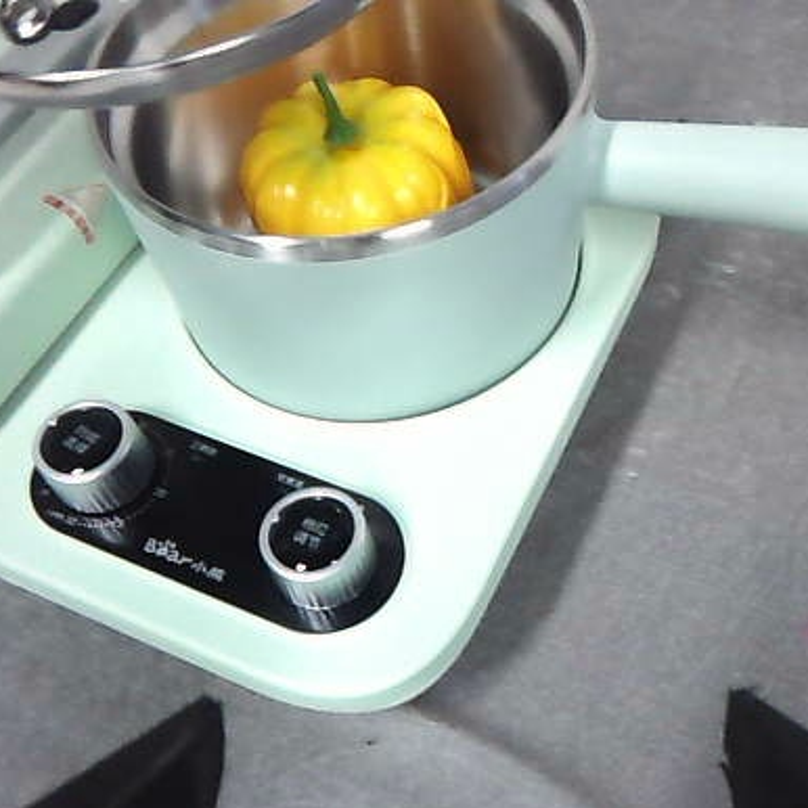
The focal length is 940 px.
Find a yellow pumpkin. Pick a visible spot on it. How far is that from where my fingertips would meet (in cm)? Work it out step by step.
Where the fingertips would meet: pixel (478, 726), depth ≈ 12.3 cm
Yellow pumpkin: pixel (352, 160), depth ≈ 31.8 cm
Forward = object depth - fingertip depth = 31.8 - 12.3 = 19.5 cm
Right of the fingertips ≈ -4.1 cm
Down from the fingertips ≈ -14.4 cm
Total distance = sqrt(forward^2 + right^2 + down^2) = sqrt(19.5^2 + (-4.1)^2 + (-14.4)^2) = 24.6 cm
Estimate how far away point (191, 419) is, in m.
0.33
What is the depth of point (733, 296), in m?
0.41
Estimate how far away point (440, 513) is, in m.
0.31
